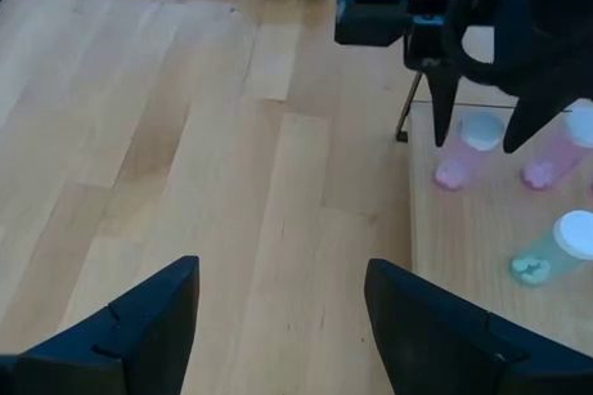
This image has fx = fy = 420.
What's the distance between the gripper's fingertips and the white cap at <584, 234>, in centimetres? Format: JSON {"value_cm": 20.3}
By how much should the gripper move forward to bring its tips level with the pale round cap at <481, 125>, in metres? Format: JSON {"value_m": 0.163}
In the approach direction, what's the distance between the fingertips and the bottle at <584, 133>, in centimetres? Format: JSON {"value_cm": 15.4}
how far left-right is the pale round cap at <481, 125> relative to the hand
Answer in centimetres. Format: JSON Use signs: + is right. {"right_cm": 13.5}
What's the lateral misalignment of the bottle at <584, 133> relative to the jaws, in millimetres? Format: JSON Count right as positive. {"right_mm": 194}
